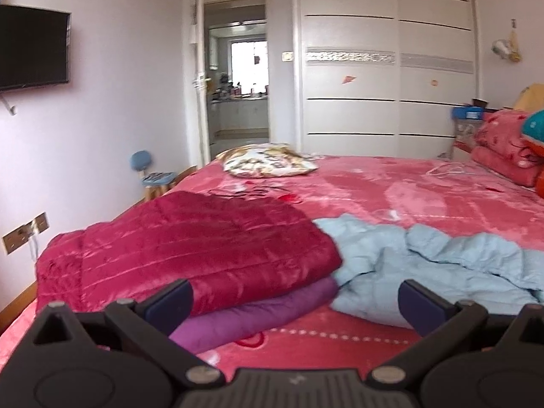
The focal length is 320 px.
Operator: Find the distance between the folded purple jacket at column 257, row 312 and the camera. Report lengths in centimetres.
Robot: ~44.0 centimetres.
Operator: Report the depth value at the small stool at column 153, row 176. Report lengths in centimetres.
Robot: ~224.4 centimetres.
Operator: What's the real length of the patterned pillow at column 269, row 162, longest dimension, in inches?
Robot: ~14.0 inches.
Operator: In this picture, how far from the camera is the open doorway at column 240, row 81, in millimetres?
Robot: ~3182 millimetres.
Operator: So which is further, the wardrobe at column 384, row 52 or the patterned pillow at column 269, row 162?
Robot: The wardrobe.
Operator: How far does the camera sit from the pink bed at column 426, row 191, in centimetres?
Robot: ~106.2 centimetres.
